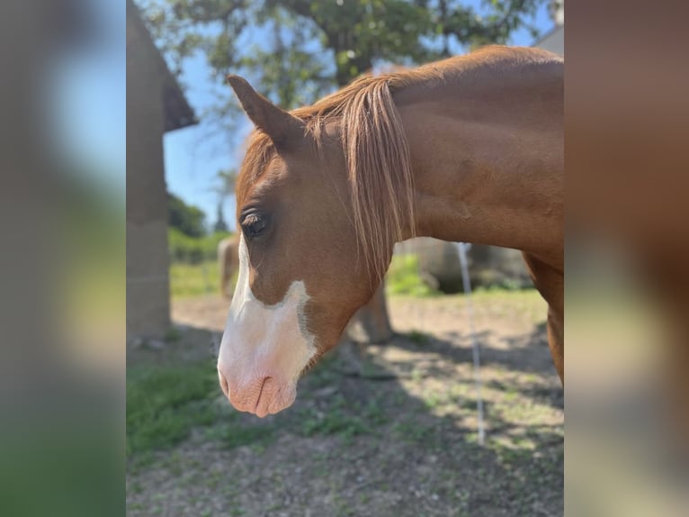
**Question:** camera to the chestnut horse at (388, 198) distance pls
Use a full sentence.
**Answer:** From the viewpoint of this photo, the chestnut horse at (388, 198) is 105.2 centimetres away.

